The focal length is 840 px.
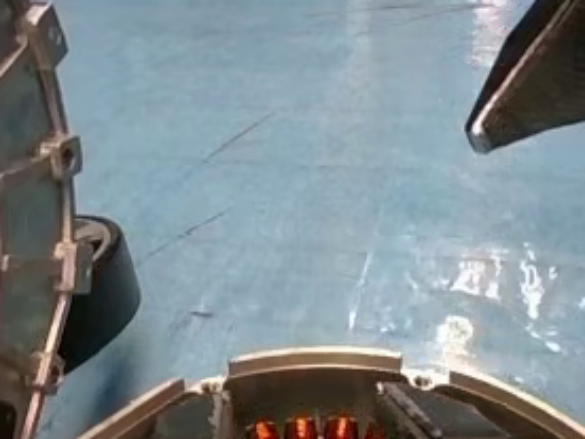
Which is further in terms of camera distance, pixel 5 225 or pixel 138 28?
pixel 138 28

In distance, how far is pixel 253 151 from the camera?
275 millimetres

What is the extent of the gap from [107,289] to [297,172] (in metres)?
0.11

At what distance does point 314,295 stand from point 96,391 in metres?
0.06

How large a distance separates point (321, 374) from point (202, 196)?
124 millimetres

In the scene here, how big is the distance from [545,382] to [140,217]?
0.12 metres

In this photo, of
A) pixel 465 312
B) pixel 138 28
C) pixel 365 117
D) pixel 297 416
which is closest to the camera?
pixel 297 416

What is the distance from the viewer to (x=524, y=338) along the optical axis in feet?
0.62

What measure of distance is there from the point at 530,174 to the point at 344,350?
135 mm

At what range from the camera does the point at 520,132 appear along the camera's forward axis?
0.15 m

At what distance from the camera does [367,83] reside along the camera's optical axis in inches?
12.44

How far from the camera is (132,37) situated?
0.37m

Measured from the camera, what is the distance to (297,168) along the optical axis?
0.26 meters

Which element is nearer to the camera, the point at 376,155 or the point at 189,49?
the point at 376,155

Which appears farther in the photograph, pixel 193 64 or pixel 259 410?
pixel 193 64

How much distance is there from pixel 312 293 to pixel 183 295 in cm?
3.2

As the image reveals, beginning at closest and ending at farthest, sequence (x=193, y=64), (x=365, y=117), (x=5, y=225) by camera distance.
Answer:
(x=5, y=225) → (x=365, y=117) → (x=193, y=64)

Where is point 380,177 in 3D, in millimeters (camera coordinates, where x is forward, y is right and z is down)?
(257, 26, -12)

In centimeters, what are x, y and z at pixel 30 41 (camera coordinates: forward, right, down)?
(11.3, -3.5, -2.3)

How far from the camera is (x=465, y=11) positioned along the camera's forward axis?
372mm

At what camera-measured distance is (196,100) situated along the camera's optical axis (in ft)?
1.02

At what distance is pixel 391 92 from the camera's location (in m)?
0.31

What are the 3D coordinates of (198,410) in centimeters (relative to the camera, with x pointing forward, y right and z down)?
(9.6, -1.1, 2.3)
